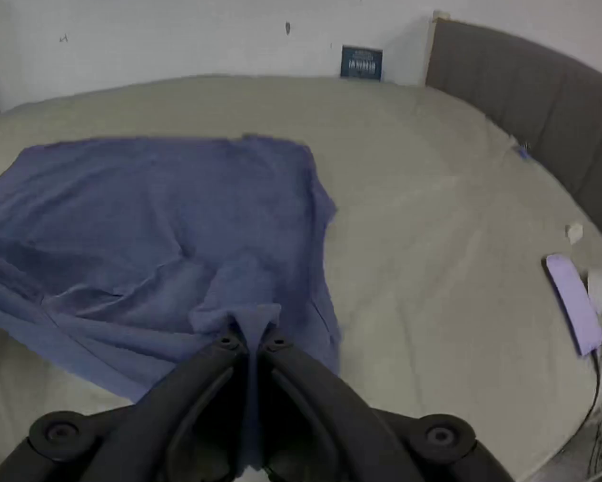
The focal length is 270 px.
The image puts the point at [463, 203] at a depth of 0.37 m.
The point at [327, 15] lies at roughly 0.78 m from the camera.
In the comparison between the point at [365, 290] and the point at [419, 39], the closer to the camera is the point at [365, 290].
In camera coordinates, the point at [365, 174] has a depth of 0.41 m.
Of the point at [134, 31] and the point at [358, 270], the one with the larger depth is the point at [134, 31].
